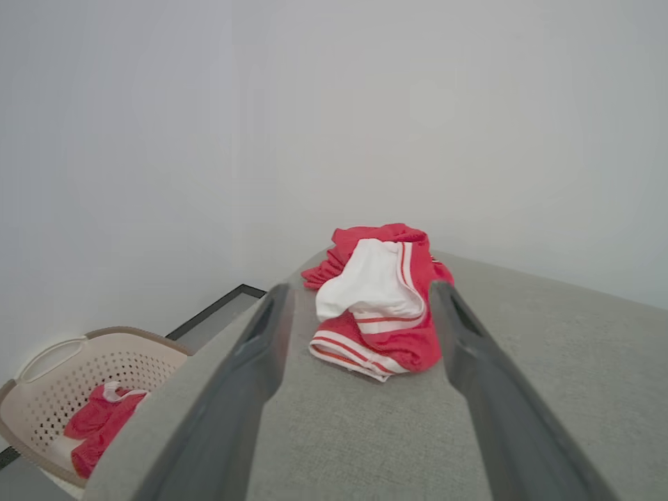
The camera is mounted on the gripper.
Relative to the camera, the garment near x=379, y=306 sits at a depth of 30.4 cm.
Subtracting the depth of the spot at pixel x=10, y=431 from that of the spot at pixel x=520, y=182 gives 13.2 cm.
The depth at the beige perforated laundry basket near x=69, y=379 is 63.3 cm.
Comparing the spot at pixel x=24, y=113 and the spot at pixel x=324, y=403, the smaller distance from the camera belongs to the spot at pixel x=324, y=403.
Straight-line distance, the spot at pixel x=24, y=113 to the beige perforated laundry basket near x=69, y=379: 44.5 cm.
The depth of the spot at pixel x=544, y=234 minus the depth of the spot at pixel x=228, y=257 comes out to -37.6 cm.
